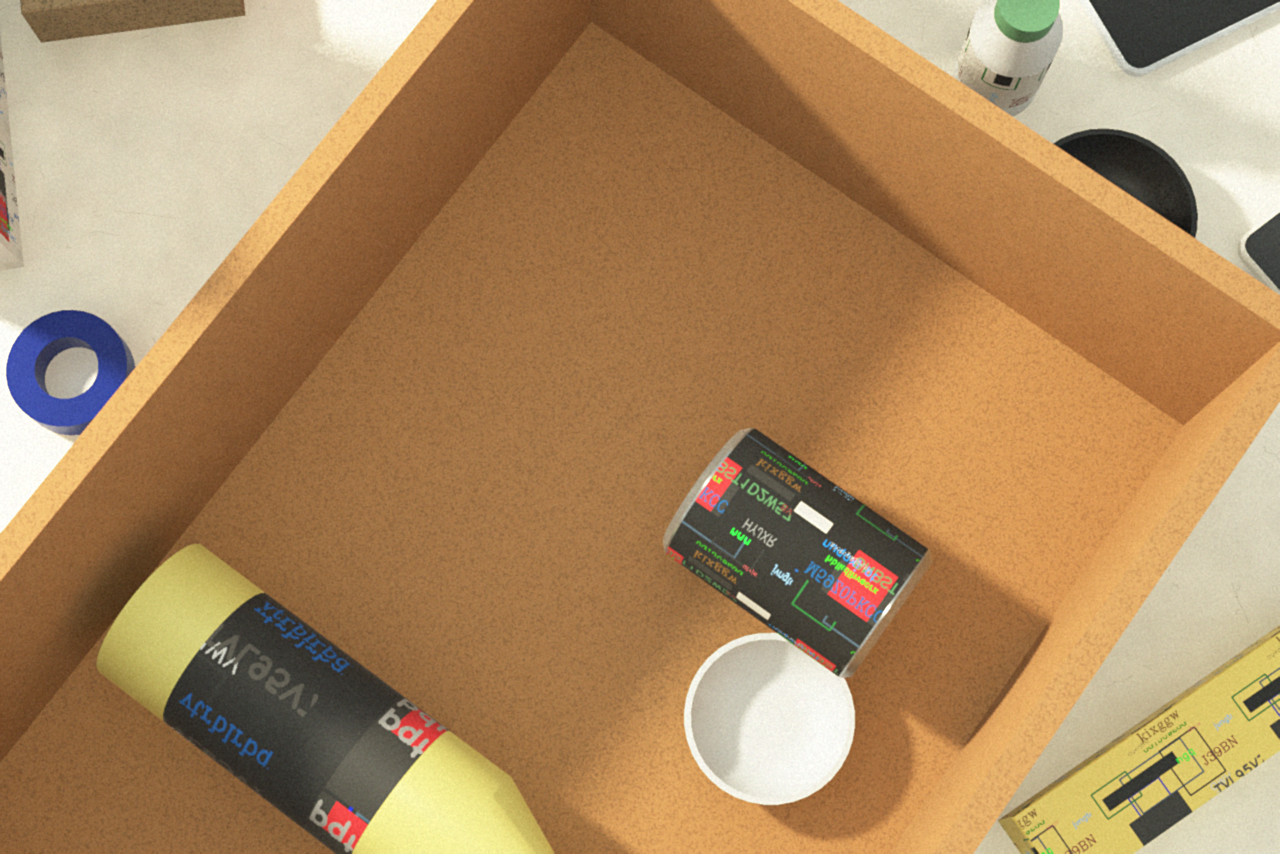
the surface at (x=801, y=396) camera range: 1029 mm
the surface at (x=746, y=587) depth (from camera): 941 mm
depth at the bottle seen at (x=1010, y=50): 997 mm
